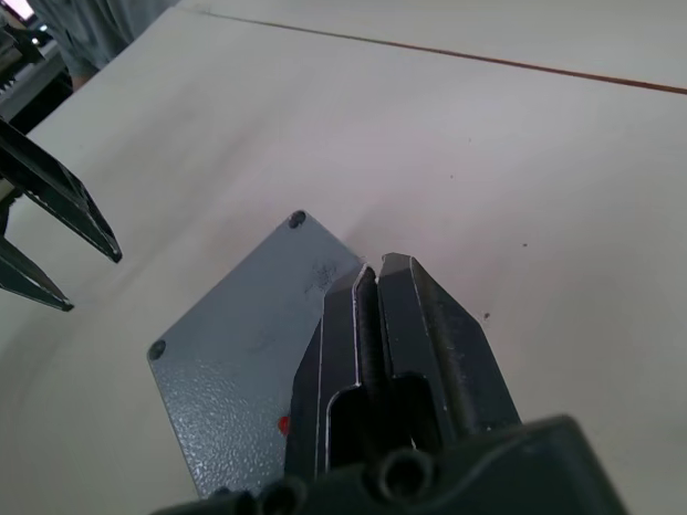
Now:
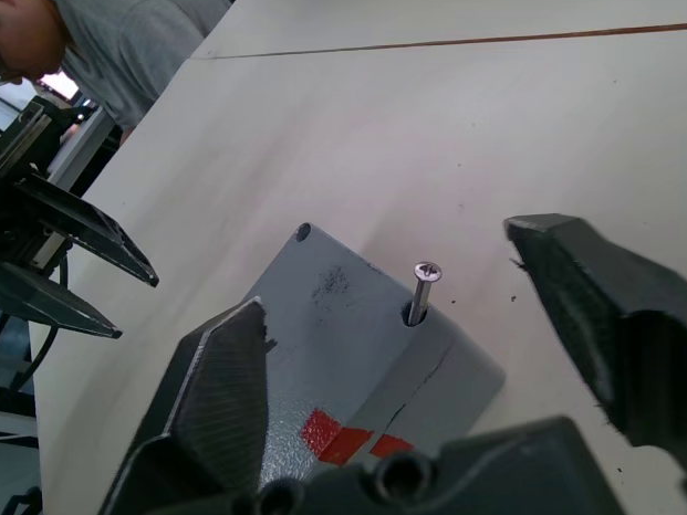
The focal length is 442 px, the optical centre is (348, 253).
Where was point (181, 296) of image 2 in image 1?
[135, 263]
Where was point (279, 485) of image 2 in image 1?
on the gripper
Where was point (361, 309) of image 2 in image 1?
moved
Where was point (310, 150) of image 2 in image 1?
[298, 135]
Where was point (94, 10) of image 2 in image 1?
out of view
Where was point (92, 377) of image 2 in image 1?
[19, 334]
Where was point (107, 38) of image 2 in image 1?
out of view
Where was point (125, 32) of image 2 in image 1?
out of view
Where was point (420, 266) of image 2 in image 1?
moved
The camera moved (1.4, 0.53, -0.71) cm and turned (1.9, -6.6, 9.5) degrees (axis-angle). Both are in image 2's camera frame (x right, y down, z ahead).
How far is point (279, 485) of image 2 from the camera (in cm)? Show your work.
In image 1: it moves with the camera, so can't triangulate
Estimated depth: about 6.2 cm
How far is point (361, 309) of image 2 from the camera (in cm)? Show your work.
In image 1: it moved, so can't triangulate
Estimated depth: about 12.9 cm
